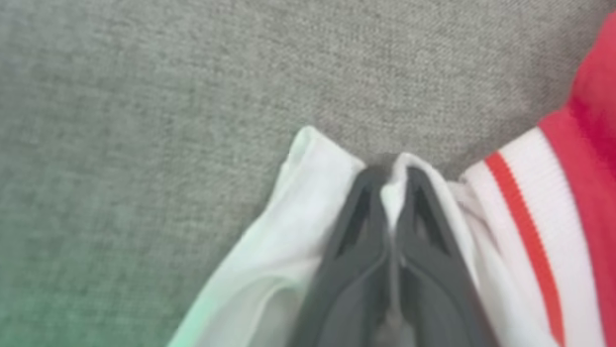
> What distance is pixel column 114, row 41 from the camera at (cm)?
8.8 centimetres
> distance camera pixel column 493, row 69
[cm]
10.9 centimetres
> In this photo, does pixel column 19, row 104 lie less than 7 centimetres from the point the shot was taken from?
no
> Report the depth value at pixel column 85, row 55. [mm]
87 millimetres
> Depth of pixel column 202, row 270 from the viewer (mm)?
83 millimetres
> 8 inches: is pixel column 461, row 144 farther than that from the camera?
no
